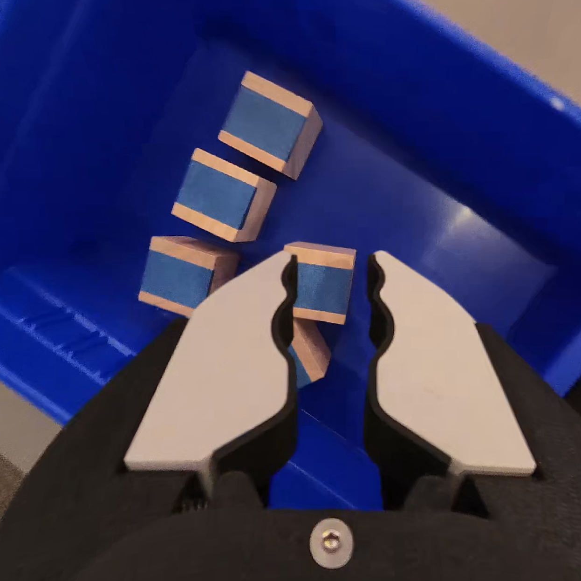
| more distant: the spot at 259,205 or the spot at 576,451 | the spot at 259,205 |
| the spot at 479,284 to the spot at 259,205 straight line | 14.3cm |
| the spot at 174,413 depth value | 7.4cm |
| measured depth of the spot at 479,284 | 21.9cm |
